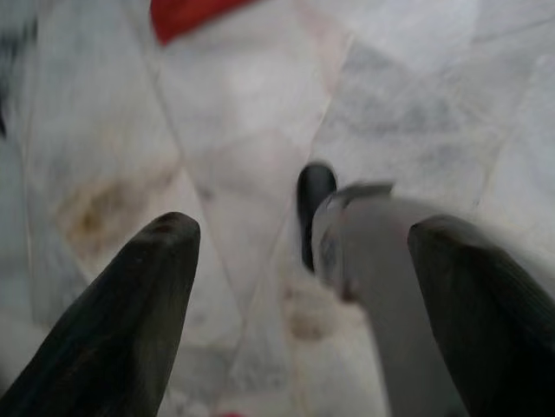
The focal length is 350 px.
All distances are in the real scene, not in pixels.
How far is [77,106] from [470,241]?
0.69 m

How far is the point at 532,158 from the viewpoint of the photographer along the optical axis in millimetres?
615

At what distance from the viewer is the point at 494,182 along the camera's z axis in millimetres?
621

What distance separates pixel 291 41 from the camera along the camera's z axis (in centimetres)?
59.9

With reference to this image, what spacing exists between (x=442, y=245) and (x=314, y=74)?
572 mm

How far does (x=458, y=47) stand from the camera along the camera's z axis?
1.966ft

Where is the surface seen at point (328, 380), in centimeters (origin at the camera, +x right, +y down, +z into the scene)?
(9.3, 32.9, 66.1)

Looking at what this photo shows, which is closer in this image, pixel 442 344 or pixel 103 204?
pixel 442 344

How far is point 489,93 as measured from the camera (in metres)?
0.61

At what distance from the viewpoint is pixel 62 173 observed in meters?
0.63

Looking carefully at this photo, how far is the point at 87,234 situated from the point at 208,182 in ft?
0.79

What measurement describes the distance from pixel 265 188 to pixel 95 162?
30.4 centimetres

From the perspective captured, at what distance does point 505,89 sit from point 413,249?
64.9 centimetres

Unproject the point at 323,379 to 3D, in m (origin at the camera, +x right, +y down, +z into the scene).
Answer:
(0.083, 0.328, 0.661)

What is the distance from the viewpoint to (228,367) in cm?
65.5

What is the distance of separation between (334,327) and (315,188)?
26.4 centimetres

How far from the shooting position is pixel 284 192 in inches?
24.58

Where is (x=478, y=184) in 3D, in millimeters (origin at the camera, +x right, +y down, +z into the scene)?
(353, -36, 622)

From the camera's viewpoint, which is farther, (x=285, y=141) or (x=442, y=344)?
(x=285, y=141)

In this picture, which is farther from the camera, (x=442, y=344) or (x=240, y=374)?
(x=240, y=374)

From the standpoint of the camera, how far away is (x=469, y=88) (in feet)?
1.99
